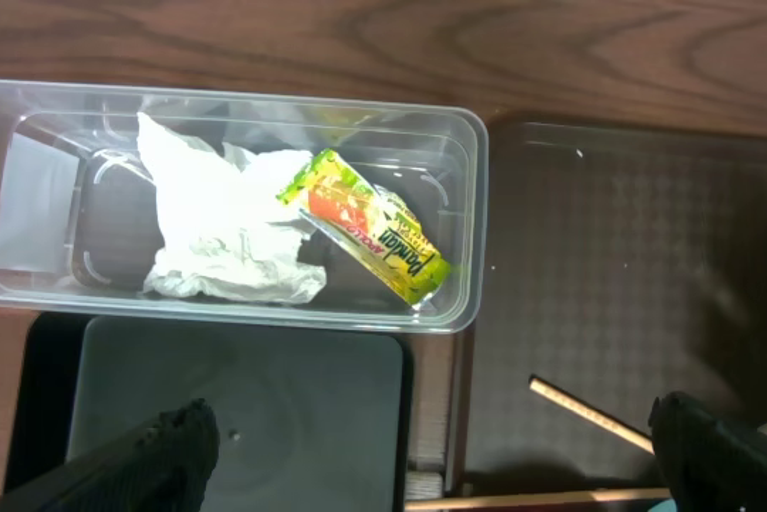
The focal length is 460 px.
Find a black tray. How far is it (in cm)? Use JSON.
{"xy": [665, 262], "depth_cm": 36.8}
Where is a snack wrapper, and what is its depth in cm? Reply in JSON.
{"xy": [362, 215], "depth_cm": 34.9}
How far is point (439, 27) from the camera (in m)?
0.391
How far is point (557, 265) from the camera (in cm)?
36.7
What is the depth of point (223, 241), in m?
0.342
